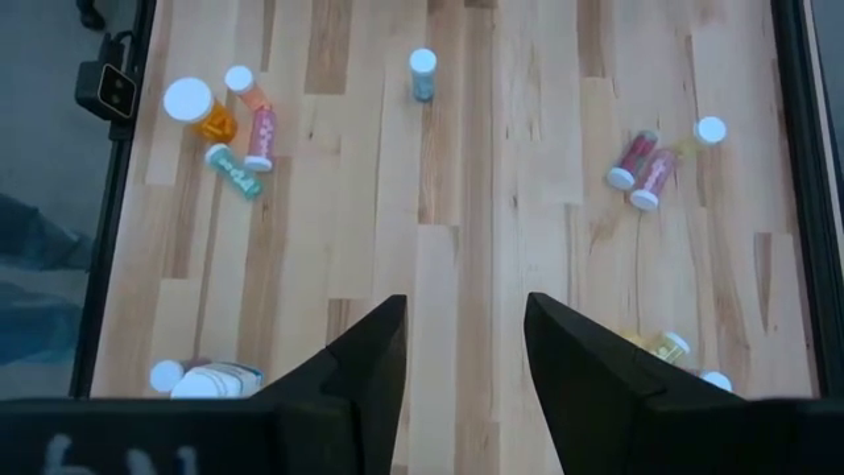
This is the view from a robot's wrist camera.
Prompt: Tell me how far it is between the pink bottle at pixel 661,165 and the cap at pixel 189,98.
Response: approx. 0.485 metres

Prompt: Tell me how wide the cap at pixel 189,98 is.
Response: approx. 0.047 metres

